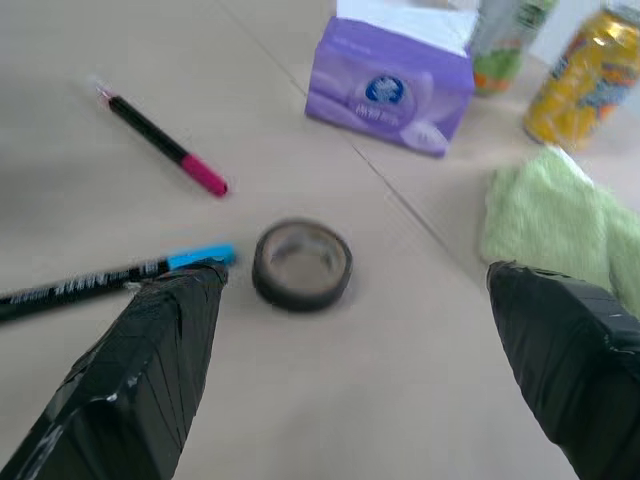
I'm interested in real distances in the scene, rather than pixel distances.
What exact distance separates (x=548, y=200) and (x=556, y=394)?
0.700 ft

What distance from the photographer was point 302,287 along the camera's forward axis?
0.206 metres

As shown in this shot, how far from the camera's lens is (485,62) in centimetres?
38.3

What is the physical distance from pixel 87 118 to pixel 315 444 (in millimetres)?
258

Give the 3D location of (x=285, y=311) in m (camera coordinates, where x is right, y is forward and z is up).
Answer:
(-0.016, 0.202, -0.036)

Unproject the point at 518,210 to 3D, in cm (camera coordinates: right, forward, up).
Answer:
(12.8, 25.0, 1.9)

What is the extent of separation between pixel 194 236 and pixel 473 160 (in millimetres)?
235

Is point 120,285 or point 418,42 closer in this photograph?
point 120,285

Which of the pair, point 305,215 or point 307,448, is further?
point 305,215

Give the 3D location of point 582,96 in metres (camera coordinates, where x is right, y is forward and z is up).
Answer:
(0.220, 0.324, 0.120)

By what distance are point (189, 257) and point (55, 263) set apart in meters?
0.065

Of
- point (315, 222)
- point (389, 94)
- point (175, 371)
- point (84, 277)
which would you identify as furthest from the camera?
point (389, 94)

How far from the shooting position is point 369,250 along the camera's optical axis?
0.789ft

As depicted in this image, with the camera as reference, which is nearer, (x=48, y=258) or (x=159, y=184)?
(x=48, y=258)

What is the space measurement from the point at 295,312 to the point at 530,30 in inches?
13.98

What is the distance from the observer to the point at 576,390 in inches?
2.60

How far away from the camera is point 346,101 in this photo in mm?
296

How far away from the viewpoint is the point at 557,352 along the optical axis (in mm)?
70

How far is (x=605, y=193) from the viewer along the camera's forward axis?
0.248 m

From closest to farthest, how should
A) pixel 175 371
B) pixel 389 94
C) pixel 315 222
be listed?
pixel 175 371 → pixel 315 222 → pixel 389 94

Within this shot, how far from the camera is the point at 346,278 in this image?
0.212 meters

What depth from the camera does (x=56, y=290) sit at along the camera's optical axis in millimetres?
179

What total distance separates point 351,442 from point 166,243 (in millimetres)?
137
